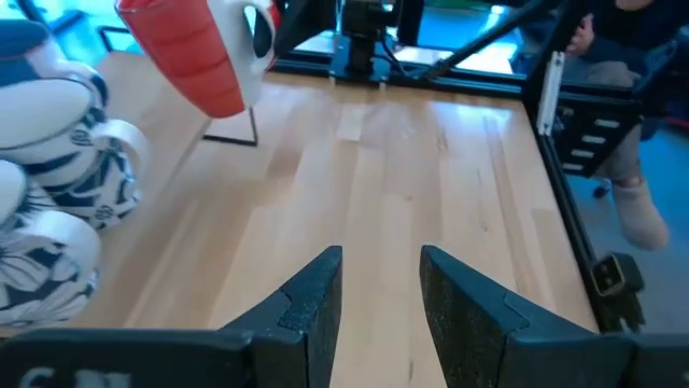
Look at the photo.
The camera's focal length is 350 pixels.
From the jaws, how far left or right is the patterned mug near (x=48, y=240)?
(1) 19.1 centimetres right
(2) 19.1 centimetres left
(2) 19.1 centimetres left
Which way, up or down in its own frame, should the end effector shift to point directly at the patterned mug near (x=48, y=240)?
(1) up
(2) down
(2) down
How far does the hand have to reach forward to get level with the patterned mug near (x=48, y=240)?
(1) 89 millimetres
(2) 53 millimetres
(1) 89 millimetres
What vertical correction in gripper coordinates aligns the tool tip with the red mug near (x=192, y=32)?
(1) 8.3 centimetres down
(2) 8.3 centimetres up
(2) 8.3 centimetres up
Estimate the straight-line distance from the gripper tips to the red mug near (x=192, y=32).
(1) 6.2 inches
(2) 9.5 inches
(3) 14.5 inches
(2) 9.5 inches
